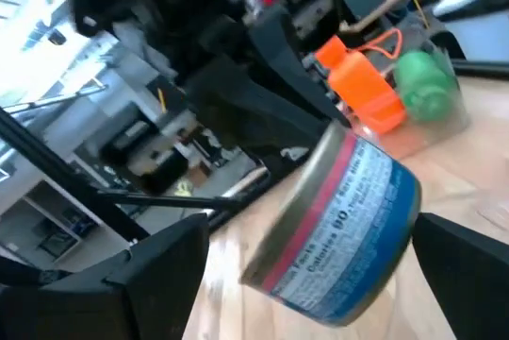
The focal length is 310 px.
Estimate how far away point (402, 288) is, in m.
0.293
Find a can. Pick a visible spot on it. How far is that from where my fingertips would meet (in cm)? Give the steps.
Where the fingertips would meet: at (310, 225), depth ≈ 10.9 cm
Can: at (321, 265), depth ≈ 9.9 cm
Ahead = object depth − fingertip depth = 9.9 − 10.9 = -1.0 cm
Right of the fingertips ≈ 0.3 cm
Down from the fingertips ≈ 1.2 cm
Total distance = √(ahead² + right² + down²) = √((-1.0)² + 0.3² + 1.2²) = 1.6 cm
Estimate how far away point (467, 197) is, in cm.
32.4
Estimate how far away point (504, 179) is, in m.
0.310
